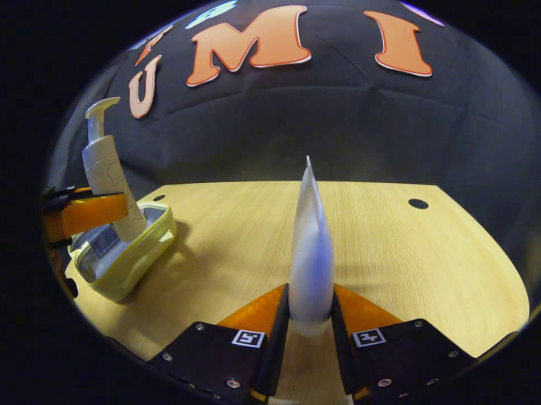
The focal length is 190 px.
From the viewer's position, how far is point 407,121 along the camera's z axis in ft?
0.96

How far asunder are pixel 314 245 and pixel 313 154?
1.291ft

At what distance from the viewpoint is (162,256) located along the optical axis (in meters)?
0.29

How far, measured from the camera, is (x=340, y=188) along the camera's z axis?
1.435ft

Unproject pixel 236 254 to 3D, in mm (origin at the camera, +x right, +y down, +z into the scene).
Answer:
(-59, 95, 283)

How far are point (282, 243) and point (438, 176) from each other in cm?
48.4

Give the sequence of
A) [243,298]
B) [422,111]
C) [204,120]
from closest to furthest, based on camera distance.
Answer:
[243,298] → [422,111] → [204,120]

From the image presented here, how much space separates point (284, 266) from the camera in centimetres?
24.5

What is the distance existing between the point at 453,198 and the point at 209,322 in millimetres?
717

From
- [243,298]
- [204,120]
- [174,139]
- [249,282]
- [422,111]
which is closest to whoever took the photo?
[243,298]

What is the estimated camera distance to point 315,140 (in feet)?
1.34

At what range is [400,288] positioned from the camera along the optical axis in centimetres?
16.0

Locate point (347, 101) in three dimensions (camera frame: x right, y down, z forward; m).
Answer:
(0.158, -0.260, 0.317)

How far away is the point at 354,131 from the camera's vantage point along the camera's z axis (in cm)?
36.3

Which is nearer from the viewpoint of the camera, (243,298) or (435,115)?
(243,298)

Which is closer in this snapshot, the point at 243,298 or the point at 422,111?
the point at 243,298

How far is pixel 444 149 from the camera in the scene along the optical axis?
0.942 feet

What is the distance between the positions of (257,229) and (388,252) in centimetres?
23.6

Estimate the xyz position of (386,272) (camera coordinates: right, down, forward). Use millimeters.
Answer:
(153, 110, 192)

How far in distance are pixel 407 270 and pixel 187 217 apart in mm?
467

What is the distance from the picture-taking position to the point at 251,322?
8.5 cm

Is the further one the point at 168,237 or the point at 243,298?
the point at 168,237

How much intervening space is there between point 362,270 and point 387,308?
0.243 feet
